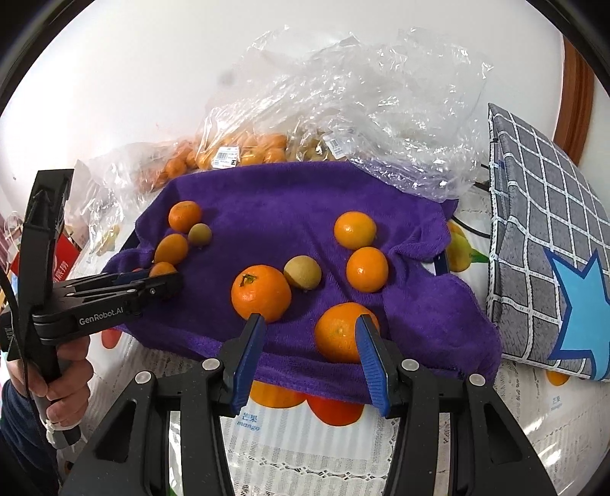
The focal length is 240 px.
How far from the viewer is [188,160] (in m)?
0.36

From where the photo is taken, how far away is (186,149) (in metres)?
0.36

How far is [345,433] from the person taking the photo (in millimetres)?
119

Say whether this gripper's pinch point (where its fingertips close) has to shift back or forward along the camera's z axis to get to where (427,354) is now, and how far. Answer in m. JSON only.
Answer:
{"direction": "back", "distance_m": 0.019}

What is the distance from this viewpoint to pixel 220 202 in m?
0.28

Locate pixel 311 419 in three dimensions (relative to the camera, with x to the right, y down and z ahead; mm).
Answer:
(1, 104, 128)

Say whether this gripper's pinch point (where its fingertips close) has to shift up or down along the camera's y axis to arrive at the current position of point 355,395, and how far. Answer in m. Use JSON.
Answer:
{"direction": "down", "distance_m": 0.045}

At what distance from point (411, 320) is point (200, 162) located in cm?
38.8

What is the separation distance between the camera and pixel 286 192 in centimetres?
26.2

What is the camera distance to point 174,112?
36.5cm

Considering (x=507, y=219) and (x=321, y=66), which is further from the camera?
(x=321, y=66)

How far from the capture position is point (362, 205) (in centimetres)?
23.1

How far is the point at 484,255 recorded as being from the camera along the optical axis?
0.18 metres

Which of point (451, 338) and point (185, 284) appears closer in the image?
point (451, 338)

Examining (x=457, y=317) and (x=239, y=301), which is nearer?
(x=457, y=317)

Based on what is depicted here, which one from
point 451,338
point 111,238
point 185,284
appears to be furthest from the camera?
point 111,238

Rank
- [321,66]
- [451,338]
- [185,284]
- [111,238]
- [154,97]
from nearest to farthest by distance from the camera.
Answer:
1. [451,338]
2. [185,284]
3. [321,66]
4. [111,238]
5. [154,97]

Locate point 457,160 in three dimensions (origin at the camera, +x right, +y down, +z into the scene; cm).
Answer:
(14.8, -10.0, 18.7)

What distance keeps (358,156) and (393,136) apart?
50mm

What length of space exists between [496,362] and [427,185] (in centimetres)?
15.9

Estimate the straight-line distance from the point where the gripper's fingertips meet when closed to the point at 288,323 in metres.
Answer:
0.04

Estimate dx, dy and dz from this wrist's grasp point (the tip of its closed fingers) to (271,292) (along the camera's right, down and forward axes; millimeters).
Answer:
(-26, -15, 23)

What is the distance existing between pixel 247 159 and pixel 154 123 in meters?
0.33

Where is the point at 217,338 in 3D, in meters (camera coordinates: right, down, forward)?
(-0.072, 0.062, 0.166)

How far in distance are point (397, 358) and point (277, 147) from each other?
31.3cm

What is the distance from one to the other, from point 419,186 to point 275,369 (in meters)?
0.19

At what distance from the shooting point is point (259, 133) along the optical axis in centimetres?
31.5
